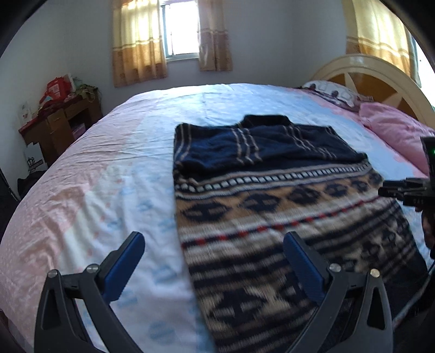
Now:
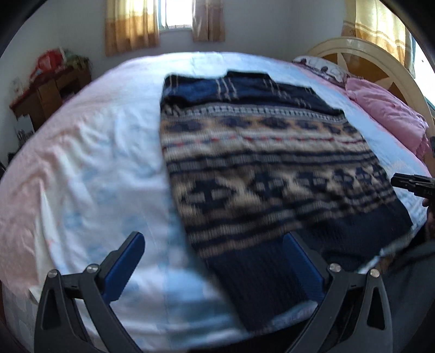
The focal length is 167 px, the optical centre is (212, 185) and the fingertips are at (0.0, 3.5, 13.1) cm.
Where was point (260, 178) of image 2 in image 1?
[291, 280]
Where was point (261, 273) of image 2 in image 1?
out of view
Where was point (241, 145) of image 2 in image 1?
[272, 239]
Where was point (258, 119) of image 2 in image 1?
[287, 193]
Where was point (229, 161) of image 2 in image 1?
[258, 263]
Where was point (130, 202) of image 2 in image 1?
[153, 309]
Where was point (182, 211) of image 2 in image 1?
[211, 327]
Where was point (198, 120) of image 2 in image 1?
[220, 202]
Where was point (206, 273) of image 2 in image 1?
out of view
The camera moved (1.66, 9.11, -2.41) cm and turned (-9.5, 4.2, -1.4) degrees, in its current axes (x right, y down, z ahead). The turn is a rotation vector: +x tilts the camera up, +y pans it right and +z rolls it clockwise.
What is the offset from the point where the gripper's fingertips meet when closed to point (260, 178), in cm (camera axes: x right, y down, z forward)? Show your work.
Match in image 1: (291, 280)
Lens distortion: too large to triangulate
Estimated depth ≈ 19.7 cm
Right of the camera ≈ 5.9 cm
Down from the camera ≈ -0.8 cm
From the fingertips = (right, down, depth) - fingertips = (5.9, -0.8, 19.7) - (0.0, 3.5, 13.1) = (5.9, -4.3, 6.6) cm
Is that point where the fingertips would close? no
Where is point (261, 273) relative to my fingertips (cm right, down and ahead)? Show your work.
Match in image 1: out of view, so can't triangulate
Estimated depth ≈ 13.0 cm
Right of the camera ≈ 4.4 cm
Down from the camera ≈ 8.0 cm
From the fingertips = (right, down, depth) - fingertips = (4.4, 8.0, 13.0) - (0.0, 3.5, 13.1) = (4.4, 4.5, -0.1) cm
Is that point where the fingertips would close? no
